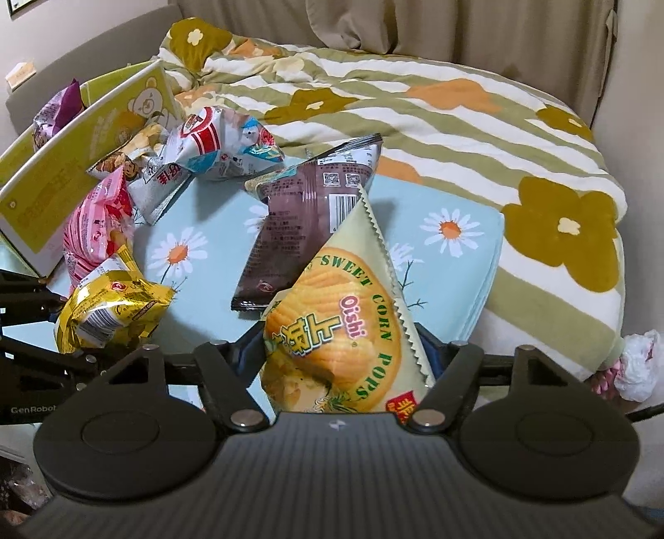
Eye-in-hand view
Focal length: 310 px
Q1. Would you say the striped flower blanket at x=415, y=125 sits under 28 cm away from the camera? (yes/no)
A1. no

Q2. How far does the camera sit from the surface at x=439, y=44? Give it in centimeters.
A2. 100.3

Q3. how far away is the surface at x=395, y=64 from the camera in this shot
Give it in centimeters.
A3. 88.2

